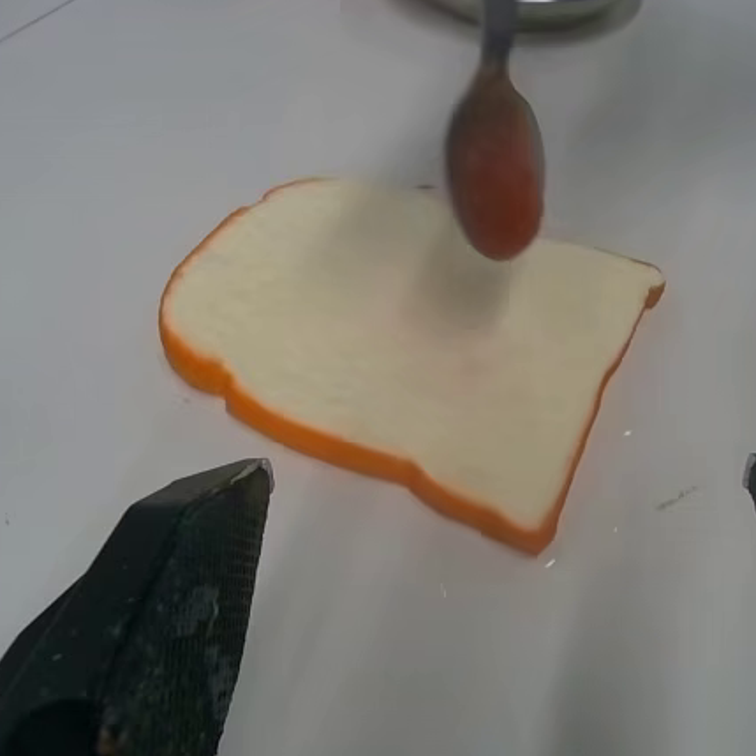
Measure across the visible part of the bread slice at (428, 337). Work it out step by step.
Actual size ≈ 13.5 cm
Edges: (206, 238), (596, 413)
Size in pixels = √((596 - 206)² + (413 - 238)²) = 427 px
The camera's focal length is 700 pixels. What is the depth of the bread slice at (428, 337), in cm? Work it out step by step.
Depth = focal length · actual size / size in pixels = 700 · 13.5 / 427 = 22.1 cm
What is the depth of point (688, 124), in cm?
30.2
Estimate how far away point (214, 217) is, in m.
0.249
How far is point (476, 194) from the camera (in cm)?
15.4
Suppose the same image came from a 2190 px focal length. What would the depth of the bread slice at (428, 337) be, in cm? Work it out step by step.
Depth = focal length · actual size / size in pixels = 2190 · 13.5 / 427 = 69.2 cm
